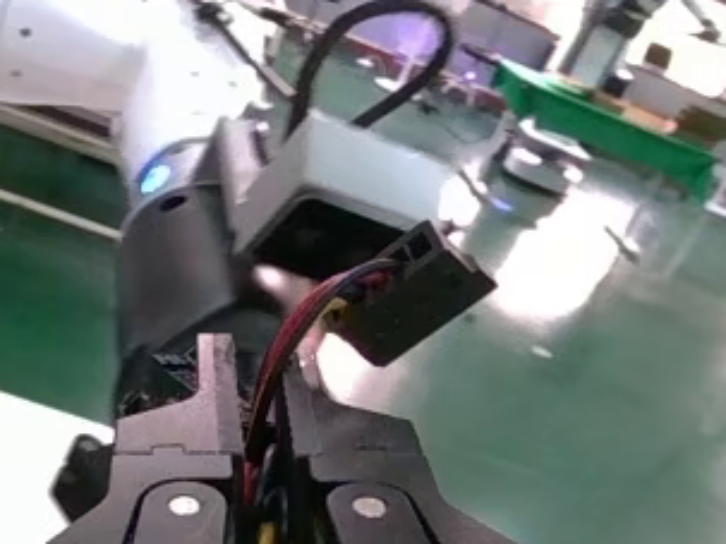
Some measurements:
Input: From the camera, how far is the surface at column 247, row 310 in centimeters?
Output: 33cm.
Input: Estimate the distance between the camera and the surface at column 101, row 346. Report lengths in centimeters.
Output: 286cm.
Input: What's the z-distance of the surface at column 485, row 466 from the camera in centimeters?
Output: 318cm.
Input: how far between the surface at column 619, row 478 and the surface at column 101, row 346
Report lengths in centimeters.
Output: 171cm.
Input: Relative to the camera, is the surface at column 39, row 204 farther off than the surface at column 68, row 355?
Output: Yes.
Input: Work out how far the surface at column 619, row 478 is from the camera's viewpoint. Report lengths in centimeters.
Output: 347cm.
